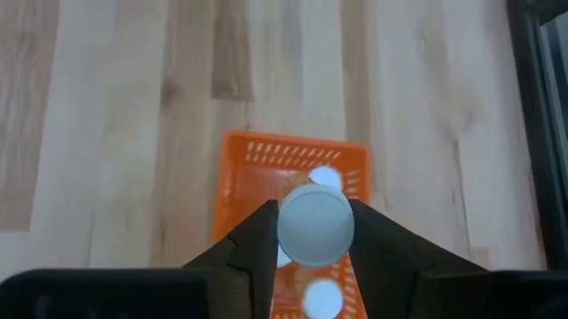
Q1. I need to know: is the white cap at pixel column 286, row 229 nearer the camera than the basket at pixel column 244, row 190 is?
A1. yes

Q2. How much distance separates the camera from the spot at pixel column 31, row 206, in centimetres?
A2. Somewhere near 22.1 cm.

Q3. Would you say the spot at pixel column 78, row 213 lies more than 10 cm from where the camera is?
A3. yes

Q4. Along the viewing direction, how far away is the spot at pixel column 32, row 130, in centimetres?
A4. I'd say 23.0 cm.

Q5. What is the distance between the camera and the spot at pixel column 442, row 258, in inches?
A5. That's 2.5 in.

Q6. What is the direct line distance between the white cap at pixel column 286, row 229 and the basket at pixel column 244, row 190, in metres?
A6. The distance is about 0.166 m.

